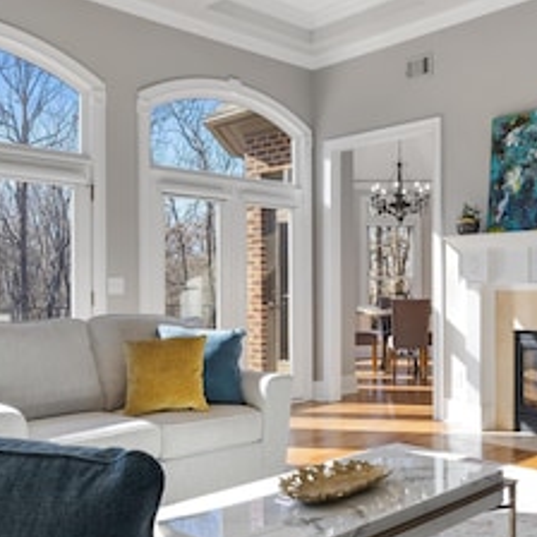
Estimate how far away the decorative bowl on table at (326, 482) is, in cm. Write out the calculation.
Edges: (279, 491), (387, 470)
Real size ~ 35.0 cm
Size in the image = sqrt((387 - 279)**2 + (491 - 470)**2) = 110 px
Focal length ~ 730 px
Distance = focal length * real size / size in the image = 730 * 35.0 / 110 = 232.3 cm
